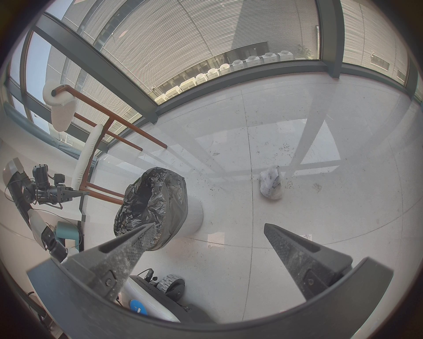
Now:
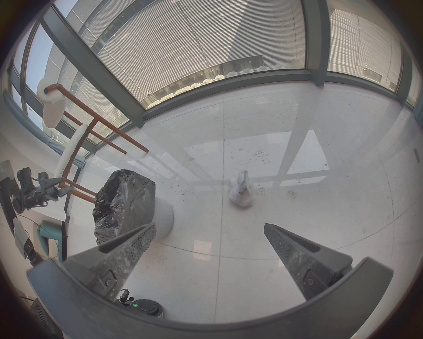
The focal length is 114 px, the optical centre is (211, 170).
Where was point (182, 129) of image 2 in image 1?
[201, 123]
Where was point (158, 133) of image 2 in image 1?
[175, 128]
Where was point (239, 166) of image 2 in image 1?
[267, 160]
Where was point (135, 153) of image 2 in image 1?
[152, 150]
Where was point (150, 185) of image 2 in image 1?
[182, 182]
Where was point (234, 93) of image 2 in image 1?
[252, 85]
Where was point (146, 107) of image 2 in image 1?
[158, 102]
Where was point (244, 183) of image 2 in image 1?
[278, 179]
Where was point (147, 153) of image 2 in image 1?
[165, 149]
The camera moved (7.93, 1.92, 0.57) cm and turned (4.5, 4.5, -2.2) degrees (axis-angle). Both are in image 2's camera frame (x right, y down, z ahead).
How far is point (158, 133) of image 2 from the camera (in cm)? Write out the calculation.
In image 1: (175, 128)
Lens distortion: small
With the camera's turn undone = (175, 128) rotated by (-4.5, -4.5, 2.2) degrees = (167, 135)
Disparity in x = 167 - 158 = 9 px, too small to triangulate
Depth ≈ 77.4 cm
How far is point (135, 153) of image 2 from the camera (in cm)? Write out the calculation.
In image 1: (152, 150)
Lens distortion: too large to triangulate
Depth ≈ 79.2 cm
